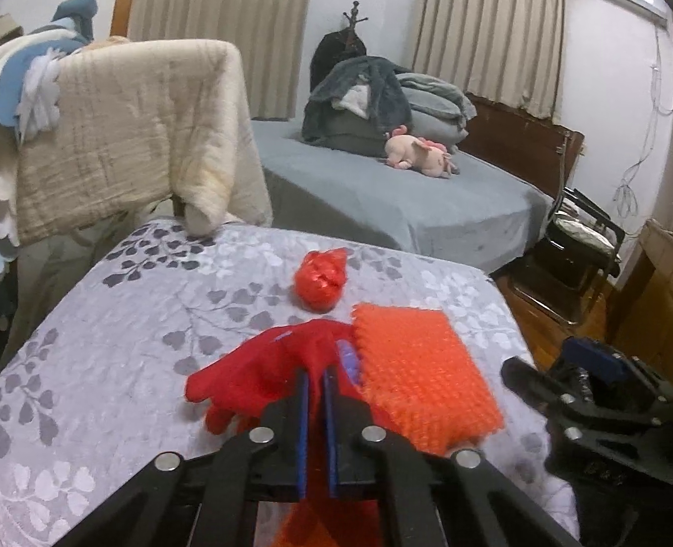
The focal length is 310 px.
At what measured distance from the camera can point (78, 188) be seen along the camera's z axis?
0.310 m

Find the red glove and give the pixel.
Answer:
(261, 380)

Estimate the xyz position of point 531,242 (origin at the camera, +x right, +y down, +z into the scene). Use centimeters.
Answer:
(122.6, -21.2, 161.7)

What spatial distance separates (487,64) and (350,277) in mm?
2657

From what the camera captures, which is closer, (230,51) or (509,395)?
(509,395)

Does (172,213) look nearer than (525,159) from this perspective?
Yes

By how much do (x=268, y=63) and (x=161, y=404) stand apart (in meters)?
2.703

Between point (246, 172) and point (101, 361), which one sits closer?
point (101, 361)

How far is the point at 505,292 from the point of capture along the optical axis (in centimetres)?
145.9

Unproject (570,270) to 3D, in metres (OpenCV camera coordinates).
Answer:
(1.623, -0.059, 1.644)

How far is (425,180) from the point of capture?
1107 mm

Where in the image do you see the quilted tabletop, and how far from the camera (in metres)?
(117,316), 0.253 metres

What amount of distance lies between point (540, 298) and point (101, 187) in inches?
74.23

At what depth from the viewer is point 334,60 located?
2.264 metres

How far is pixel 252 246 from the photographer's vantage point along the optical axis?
0.406 m

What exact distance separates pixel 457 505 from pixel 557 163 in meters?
2.541

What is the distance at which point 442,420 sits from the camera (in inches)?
6.23

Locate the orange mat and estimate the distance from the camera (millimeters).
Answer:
[420, 380], 182 millimeters

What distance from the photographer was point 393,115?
1.262 metres

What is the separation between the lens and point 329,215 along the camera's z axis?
0.801m
